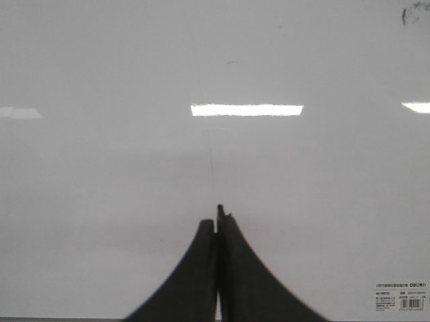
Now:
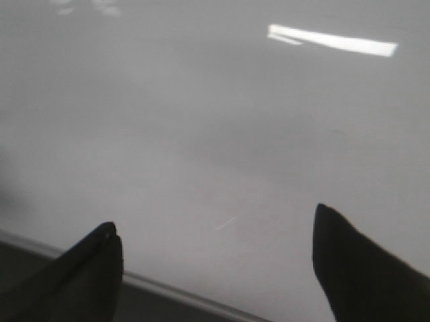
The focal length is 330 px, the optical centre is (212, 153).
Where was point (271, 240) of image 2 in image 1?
[196, 205]
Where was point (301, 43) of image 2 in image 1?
out of view
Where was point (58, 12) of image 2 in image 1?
out of view
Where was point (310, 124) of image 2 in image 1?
[201, 61]
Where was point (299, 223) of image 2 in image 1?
[220, 174]
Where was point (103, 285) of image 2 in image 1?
on the gripper
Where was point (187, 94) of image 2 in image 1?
[65, 58]
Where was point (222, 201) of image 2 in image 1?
[130, 174]
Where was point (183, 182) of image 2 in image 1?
[79, 163]
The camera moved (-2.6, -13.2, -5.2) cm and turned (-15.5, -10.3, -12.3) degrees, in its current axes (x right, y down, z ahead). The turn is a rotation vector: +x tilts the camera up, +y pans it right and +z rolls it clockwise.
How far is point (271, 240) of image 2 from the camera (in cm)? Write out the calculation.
Match in image 1: (196, 205)
Lens distortion: small
With the camera's turn undone = (196, 205) rotated by (15.5, 10.3, 12.3) degrees = (254, 117)
Disparity in y = 117 - 240 = -123 px
Pixels from centre = 117 - 153 = -36 px
Depth = (focal length * move down - pixels from centre * move ahead) / disparity = (330 * (-13.2) - (-36) * (-5.2)) / (-123) = (-4356 - 187.2) / (-123) = -4543.2 / (-123) = 36.9 cm
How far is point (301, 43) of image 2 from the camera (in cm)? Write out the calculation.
Match in image 1: out of view, so can't triangulate
Depth ≈ 30.5 cm
